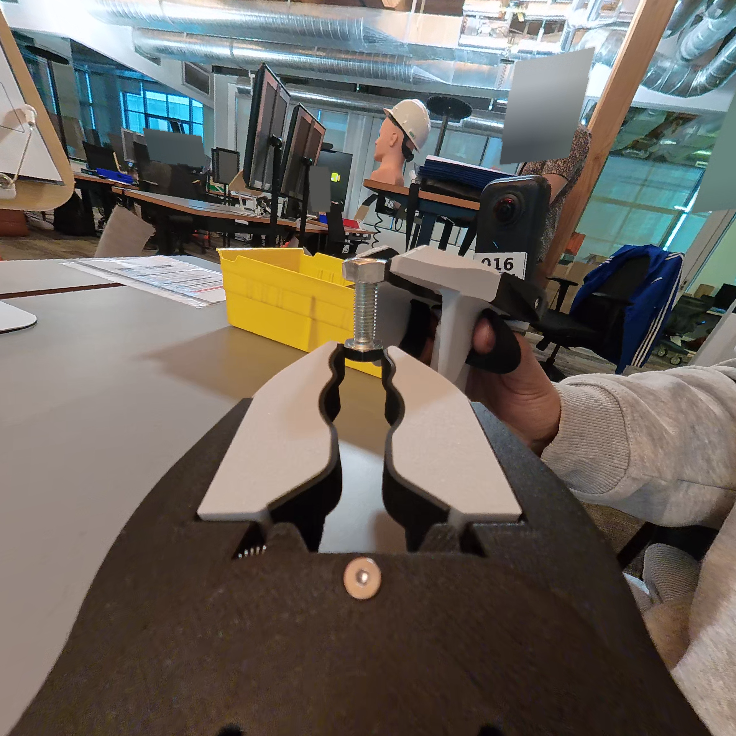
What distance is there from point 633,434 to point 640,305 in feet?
7.212

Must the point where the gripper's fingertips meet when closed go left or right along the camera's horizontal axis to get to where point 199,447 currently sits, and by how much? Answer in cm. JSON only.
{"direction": "left", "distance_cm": 4.1}

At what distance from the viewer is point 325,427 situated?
0.084 m

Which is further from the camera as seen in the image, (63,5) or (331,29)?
(63,5)

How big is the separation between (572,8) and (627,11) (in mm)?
456

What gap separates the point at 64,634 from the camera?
0.128 m

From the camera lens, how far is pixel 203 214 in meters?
1.984

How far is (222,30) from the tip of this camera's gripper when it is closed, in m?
6.615

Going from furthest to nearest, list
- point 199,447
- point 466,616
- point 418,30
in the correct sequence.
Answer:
point 418,30
point 199,447
point 466,616

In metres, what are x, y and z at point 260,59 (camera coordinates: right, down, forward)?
(-1.657, -4.774, 4.775)

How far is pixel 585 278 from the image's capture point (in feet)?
7.581

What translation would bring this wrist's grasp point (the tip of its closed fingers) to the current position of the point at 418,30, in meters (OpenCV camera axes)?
(0.582, -3.901, 3.437)

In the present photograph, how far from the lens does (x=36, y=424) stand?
0.221m

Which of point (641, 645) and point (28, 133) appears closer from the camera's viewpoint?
point (641, 645)

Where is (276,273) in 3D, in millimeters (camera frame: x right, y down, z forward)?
(-110, -115, 375)

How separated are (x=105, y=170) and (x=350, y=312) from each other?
5316mm

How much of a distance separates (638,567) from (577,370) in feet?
8.389

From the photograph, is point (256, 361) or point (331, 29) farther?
point (331, 29)

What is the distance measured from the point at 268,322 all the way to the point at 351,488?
10.61 inches

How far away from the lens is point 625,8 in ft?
8.613

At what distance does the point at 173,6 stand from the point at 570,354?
6954 millimetres

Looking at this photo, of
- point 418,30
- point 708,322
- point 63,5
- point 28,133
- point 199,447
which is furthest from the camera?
point 63,5

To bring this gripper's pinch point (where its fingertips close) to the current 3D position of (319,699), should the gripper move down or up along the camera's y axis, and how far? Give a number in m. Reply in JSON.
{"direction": "down", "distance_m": 0.051}

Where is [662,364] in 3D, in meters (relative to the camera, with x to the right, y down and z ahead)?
(3.619, -0.045, 3.799)

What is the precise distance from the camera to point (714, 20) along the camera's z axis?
208.9cm

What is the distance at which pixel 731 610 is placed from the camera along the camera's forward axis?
16.9 cm

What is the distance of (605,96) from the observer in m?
2.059
